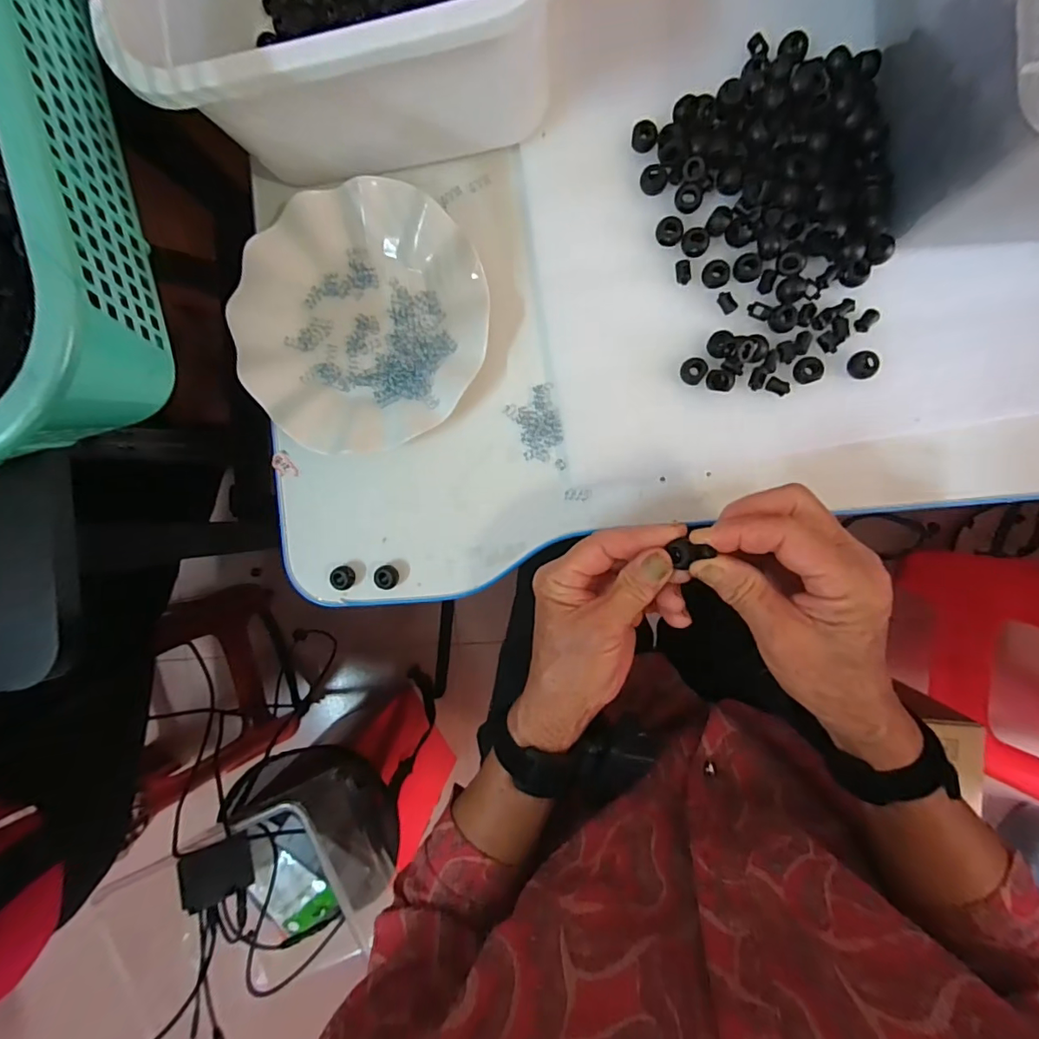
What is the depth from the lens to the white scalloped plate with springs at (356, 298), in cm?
35.6
